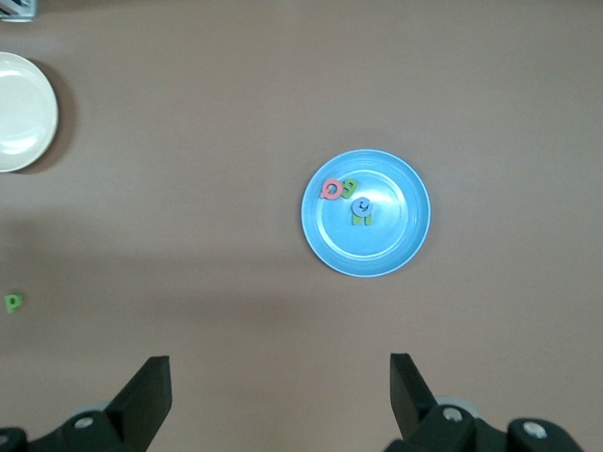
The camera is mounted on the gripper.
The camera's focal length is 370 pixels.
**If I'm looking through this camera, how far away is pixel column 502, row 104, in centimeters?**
The camera is 57.4cm from pixel column 502, row 104.

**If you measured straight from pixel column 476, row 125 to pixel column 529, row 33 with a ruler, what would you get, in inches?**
About 6.4in.

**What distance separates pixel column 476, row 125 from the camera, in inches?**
22.8in, roughly.

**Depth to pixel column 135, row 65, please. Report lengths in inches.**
The camera is 24.7in from pixel column 135, row 65.

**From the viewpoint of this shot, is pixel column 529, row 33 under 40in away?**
Yes

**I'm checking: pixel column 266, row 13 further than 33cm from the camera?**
Yes

